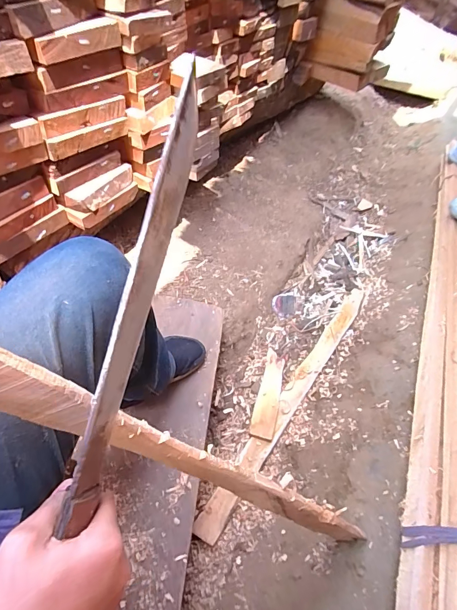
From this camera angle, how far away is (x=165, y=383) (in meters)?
0.716

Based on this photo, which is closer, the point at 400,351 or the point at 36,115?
the point at 36,115

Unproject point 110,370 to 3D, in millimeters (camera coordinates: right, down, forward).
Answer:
(-78, 43, 236)

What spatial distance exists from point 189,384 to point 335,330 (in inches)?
20.96

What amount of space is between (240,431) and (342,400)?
0.289m

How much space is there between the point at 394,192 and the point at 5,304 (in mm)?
1667

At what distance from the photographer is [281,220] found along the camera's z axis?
1.348m

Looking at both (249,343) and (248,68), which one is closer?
(249,343)

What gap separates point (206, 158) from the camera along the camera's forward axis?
104.0 centimetres

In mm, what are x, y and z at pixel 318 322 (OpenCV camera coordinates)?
(285, 56, 1134)

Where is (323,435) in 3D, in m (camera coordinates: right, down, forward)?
(0.244, 0.334, 0.919)

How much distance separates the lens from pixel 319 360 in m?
1.044

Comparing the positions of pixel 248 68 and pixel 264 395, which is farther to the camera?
pixel 248 68

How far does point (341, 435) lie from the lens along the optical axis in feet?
2.974

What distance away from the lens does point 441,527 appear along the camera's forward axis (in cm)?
58.9

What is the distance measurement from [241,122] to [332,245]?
56.1 centimetres

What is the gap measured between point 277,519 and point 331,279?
738 millimetres

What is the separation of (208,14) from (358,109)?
124.4cm

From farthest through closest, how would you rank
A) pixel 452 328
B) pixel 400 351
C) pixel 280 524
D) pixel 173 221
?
pixel 400 351, pixel 452 328, pixel 280 524, pixel 173 221

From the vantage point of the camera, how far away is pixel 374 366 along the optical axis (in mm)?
1007

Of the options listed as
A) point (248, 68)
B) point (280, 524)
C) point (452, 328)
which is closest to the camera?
point (280, 524)

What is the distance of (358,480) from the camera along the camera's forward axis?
818 millimetres

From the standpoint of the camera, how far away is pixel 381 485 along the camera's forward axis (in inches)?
31.24
